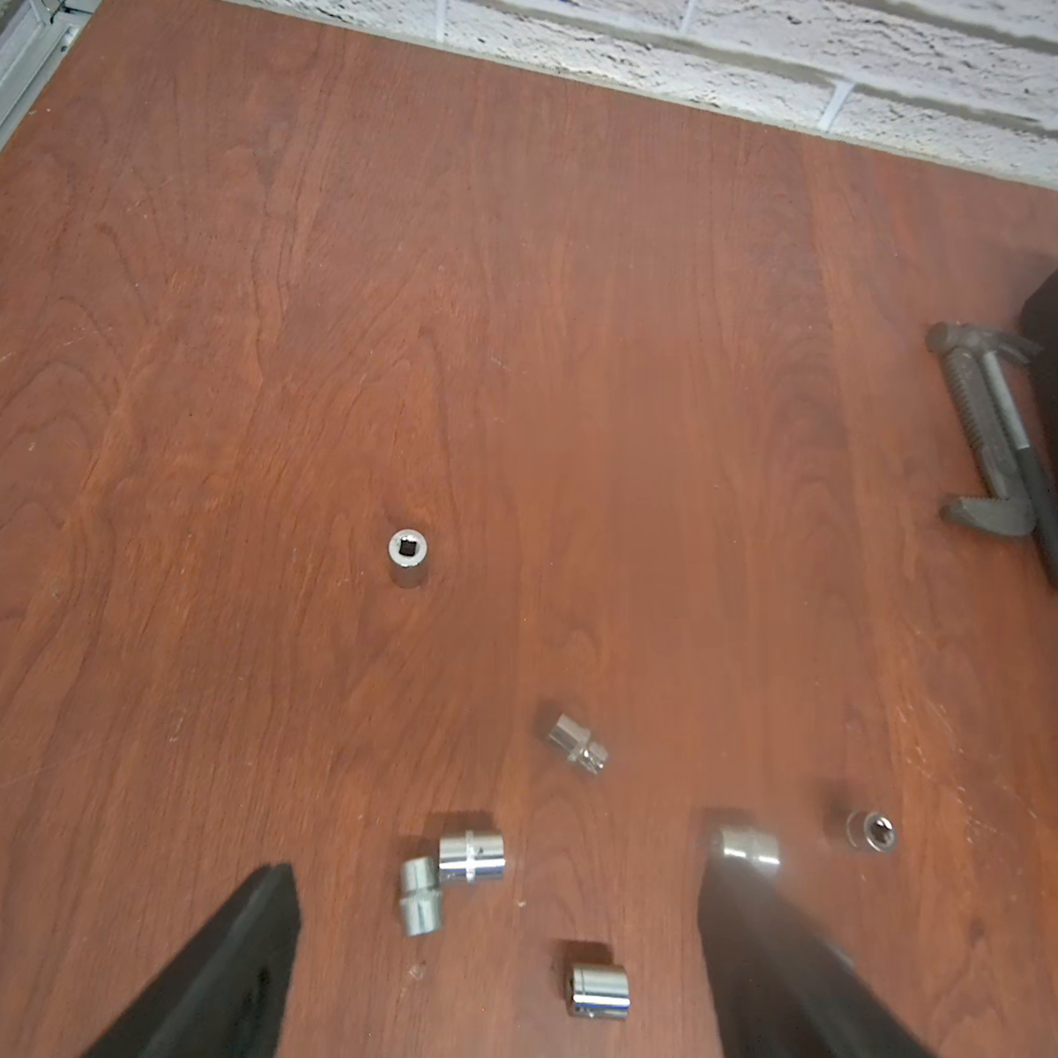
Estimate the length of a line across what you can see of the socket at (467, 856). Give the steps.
Real size ≈ 2.5 cm
Edges: (437, 856), (504, 856)
Apparent size = 504 − 437 = 67 px
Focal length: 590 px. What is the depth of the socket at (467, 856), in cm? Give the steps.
Depth = focal length × real size ÷ apparent size = 590 × 2.5 ÷ 67 = 22.0 cm
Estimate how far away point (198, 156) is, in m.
0.36
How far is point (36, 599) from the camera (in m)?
0.25
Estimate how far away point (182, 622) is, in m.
0.26
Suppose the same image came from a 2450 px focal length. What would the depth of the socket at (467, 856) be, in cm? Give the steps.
Depth = focal length × real size ÷ apparent size = 2450 × 2.5 ÷ 67 = 91.4 cm
